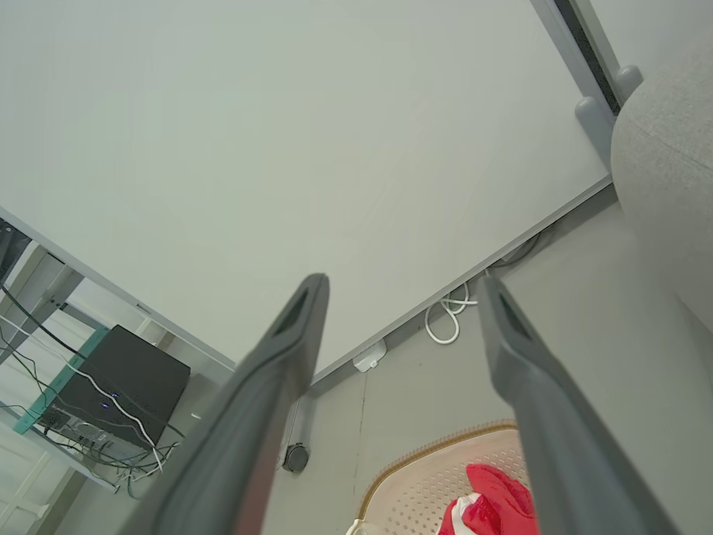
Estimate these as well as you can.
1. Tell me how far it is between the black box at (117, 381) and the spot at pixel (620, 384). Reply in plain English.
Just about 208.9 cm.
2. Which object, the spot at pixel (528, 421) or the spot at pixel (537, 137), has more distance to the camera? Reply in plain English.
The spot at pixel (537, 137).
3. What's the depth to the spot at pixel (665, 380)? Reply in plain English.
It's about 45.6 cm away.
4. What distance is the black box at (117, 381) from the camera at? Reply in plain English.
Roughly 190.2 cm from the viewpoint.
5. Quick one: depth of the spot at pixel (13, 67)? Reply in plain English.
About 64.6 cm.
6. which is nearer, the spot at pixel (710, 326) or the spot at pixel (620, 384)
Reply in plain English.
Pretty sure it's the spot at pixel (710, 326).
